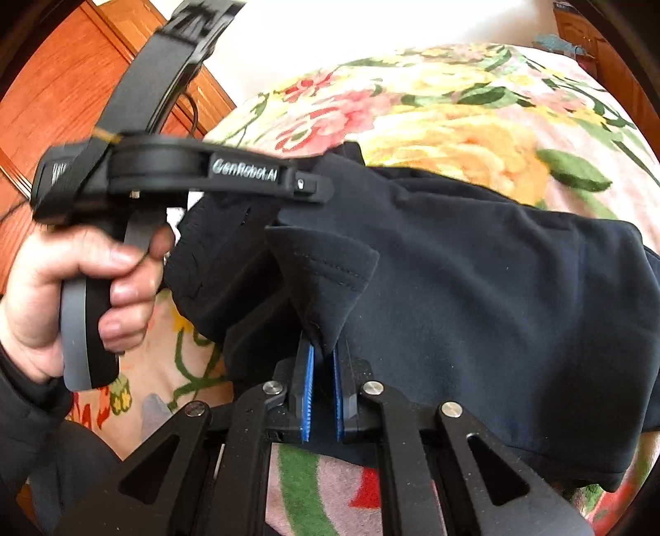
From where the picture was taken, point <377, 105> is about 43.5cm away.
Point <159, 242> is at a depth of 12.4cm.
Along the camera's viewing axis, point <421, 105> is 37.1cm out.
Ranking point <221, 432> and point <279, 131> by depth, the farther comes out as point <279, 131>.
